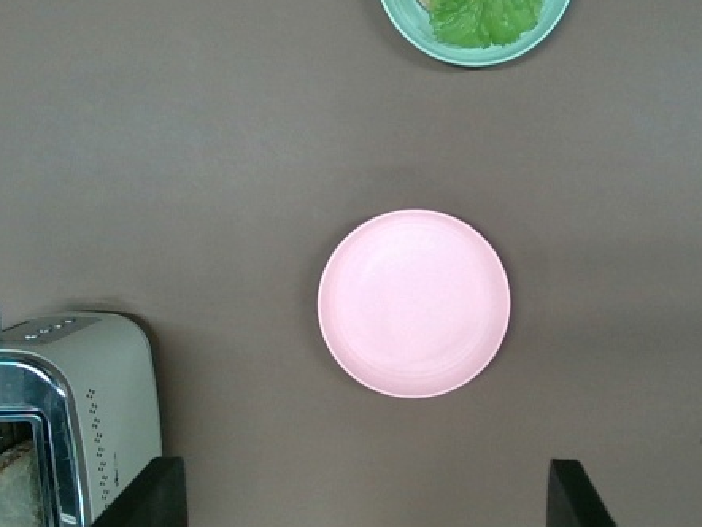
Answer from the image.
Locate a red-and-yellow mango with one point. I'd need a view that shows the red-and-yellow mango, and this one doesn't.
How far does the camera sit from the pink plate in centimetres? Its depth is about 65.2 cm.
